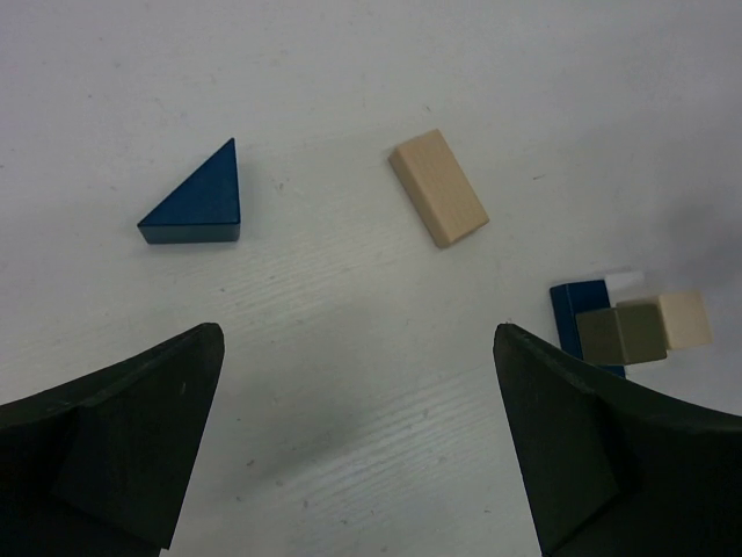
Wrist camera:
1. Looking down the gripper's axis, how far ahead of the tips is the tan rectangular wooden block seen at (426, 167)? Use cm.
about 12.7 centimeters
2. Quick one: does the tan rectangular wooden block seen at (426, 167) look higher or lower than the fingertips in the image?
higher
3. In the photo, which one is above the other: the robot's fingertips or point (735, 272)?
point (735, 272)
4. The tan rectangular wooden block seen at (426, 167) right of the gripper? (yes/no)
yes
